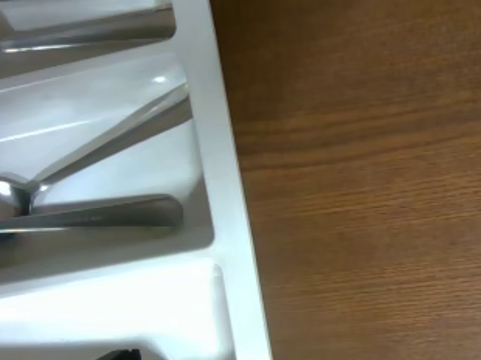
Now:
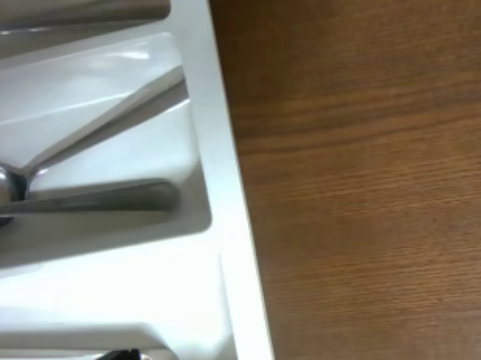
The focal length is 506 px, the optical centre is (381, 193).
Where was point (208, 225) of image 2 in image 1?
[211, 241]
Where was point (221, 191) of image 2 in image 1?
[223, 207]
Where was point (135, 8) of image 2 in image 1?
[141, 27]
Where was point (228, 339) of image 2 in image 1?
[229, 353]
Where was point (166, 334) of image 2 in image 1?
[167, 348]
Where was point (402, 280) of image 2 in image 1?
[402, 295]
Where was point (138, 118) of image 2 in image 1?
[143, 135]
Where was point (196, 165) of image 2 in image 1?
[199, 181]
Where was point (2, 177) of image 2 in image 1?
[6, 192]
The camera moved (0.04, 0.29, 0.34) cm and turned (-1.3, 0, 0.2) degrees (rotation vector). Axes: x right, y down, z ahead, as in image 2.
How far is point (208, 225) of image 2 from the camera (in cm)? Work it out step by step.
Match in image 1: (211, 241)
Lens distortion: small
Corrected for the turn = (211, 241) rotated by (1.3, 0, -0.2) degrees = (211, 230)
Parallax in y = 230 − 225 = 5 px, too small to triangulate
Depth ≈ 25.4 cm
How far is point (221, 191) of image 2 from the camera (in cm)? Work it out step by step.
Match in image 1: (223, 207)
Lens distortion: small
Corrected for the turn = (223, 207) rotated by (1.3, 0, -0.2) degrees = (223, 196)
Parallax in y = 196 − 191 = 5 px, too small to triangulate
Depth ≈ 23.4 cm
